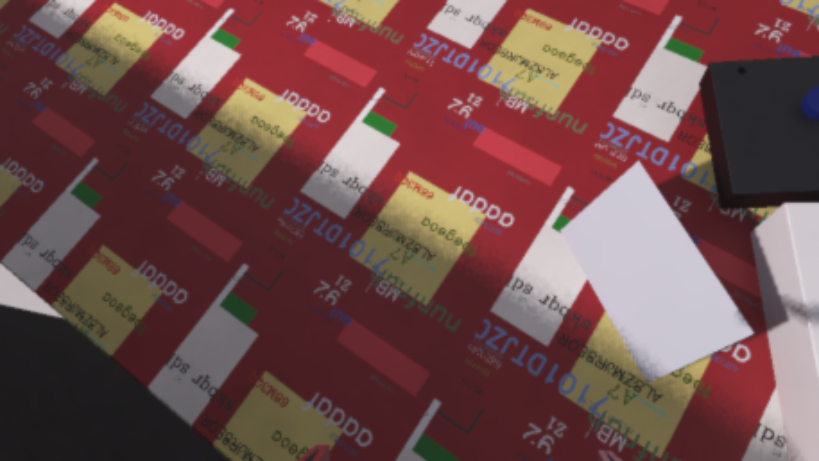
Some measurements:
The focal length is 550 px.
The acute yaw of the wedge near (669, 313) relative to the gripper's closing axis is 64°.
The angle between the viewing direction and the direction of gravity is 23°.
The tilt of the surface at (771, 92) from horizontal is 0°.
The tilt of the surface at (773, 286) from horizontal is 90°.
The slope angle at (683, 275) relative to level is 53°.
